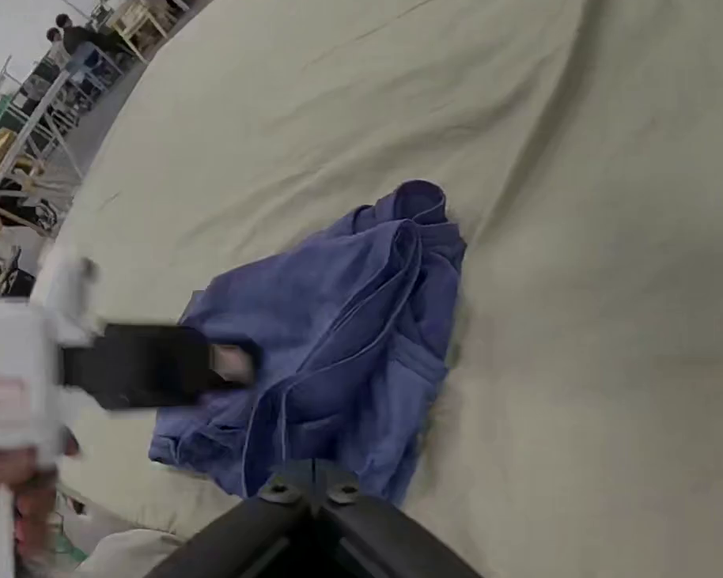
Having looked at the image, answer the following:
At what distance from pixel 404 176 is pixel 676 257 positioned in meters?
0.223

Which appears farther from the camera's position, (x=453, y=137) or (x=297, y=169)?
(x=297, y=169)

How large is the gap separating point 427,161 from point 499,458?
0.778 feet

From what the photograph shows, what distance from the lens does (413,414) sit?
0.262m

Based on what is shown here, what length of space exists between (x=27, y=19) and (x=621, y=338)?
34.698ft

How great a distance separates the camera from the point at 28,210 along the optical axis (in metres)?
3.375

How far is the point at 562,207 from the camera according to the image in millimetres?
277

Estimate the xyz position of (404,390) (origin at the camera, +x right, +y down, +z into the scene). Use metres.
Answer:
(0.027, 0.061, 0.268)

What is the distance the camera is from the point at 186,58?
1.072 meters

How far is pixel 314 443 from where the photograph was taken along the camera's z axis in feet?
0.880

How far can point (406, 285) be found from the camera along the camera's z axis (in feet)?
0.926

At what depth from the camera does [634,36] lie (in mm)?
284

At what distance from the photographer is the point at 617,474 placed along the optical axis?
0.197 meters

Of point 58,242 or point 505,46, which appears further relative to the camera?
point 58,242

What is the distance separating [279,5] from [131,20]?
5.099 metres

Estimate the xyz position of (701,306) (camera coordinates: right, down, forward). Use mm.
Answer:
(186, 11, 202)

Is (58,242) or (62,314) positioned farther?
(58,242)

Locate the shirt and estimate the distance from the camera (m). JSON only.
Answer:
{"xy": [336, 341], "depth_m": 0.270}
